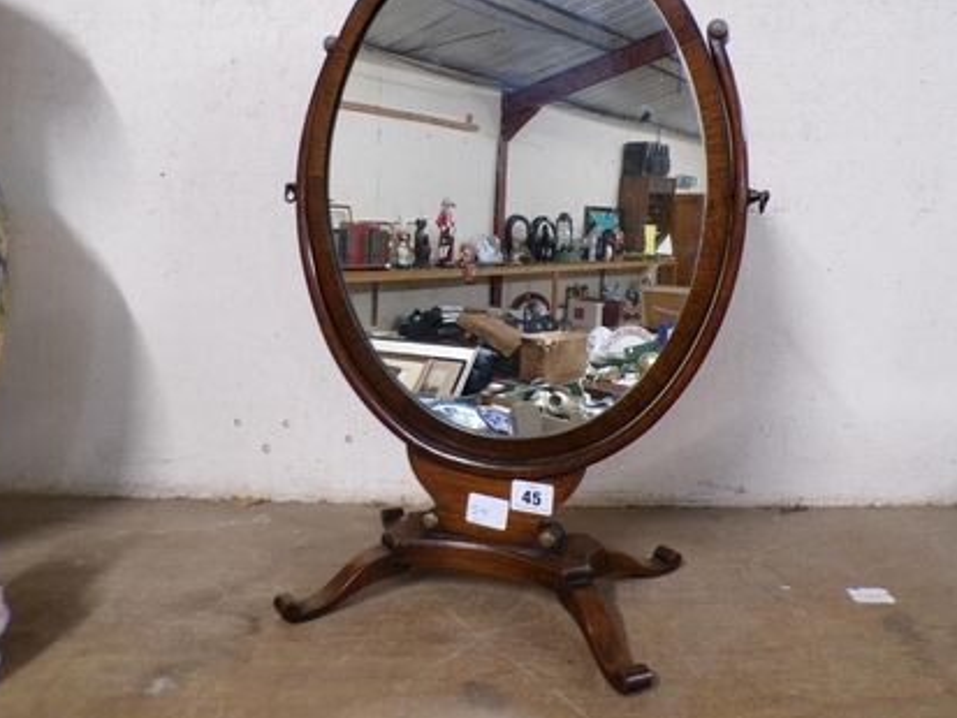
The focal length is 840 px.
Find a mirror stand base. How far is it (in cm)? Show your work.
Position in the image: (508, 566)
Edge pixels: (276, 598), (670, 570)
Size in pixels = √((670 − 276)² + (598 − 570)²) = 395 px
Physical size ≈ 31.1 cm
Distance = focal length × physical size ÷ size in pixels = 840 × 31.1 ÷ 395 = 66.1 cm
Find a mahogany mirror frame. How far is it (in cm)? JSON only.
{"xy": [548, 452], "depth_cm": 66.0}
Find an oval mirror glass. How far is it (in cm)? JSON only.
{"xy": [517, 184], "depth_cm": 67.0}
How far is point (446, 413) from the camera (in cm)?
68.6
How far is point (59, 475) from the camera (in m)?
0.881
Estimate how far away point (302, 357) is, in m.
0.870
